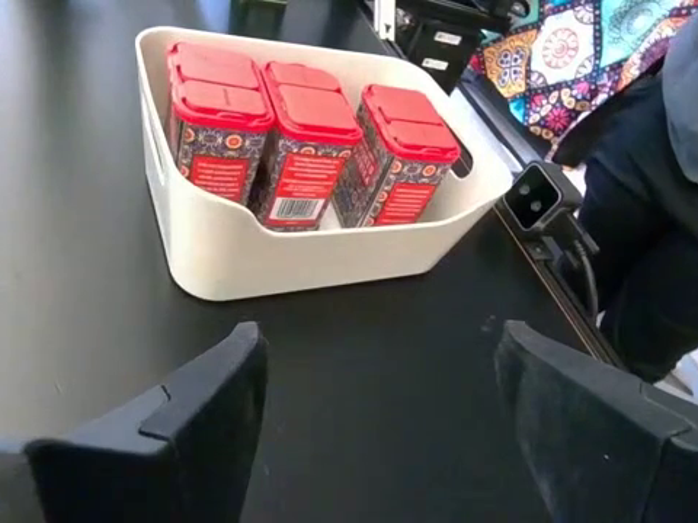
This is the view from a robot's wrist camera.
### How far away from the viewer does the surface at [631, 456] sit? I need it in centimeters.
6.4cm

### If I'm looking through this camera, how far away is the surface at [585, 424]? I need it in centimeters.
7.4cm

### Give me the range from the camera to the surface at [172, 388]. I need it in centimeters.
7.1cm

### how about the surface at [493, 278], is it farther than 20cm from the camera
Yes

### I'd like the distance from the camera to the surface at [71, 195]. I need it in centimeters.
27.0cm

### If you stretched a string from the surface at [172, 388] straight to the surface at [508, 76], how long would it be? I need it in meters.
2.739m

